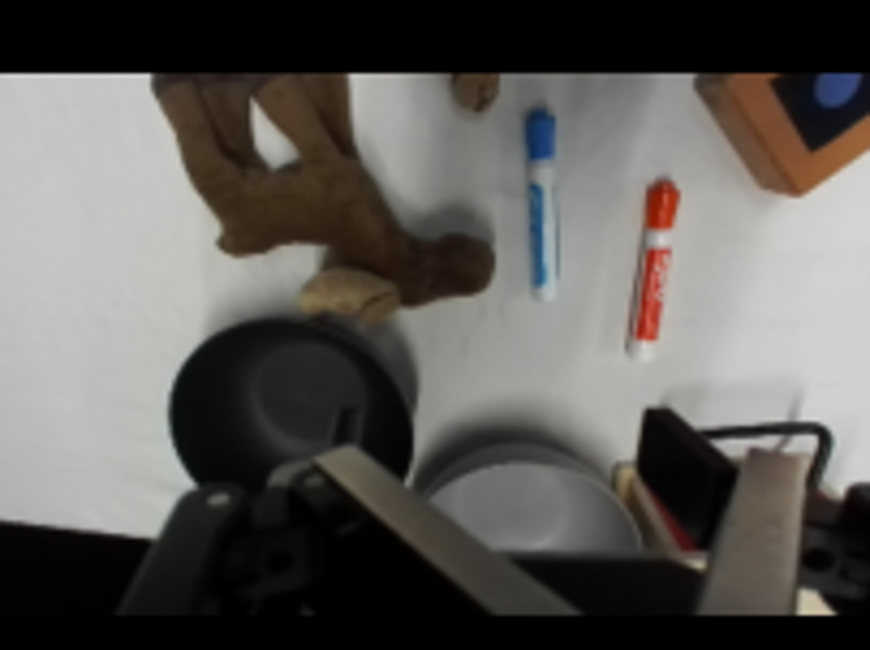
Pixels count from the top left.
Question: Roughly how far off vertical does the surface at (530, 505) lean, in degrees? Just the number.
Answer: 90

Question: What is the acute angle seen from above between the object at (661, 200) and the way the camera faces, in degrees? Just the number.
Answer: 5

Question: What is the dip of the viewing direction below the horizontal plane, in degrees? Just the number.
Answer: 70

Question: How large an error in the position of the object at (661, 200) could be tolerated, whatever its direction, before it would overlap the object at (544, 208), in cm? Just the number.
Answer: 5.4

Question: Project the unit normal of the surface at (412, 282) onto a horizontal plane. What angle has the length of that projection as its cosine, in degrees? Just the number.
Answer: 86

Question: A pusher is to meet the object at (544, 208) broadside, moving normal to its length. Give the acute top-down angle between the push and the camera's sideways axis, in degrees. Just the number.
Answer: 9

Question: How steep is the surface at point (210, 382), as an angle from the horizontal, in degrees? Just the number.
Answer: 63

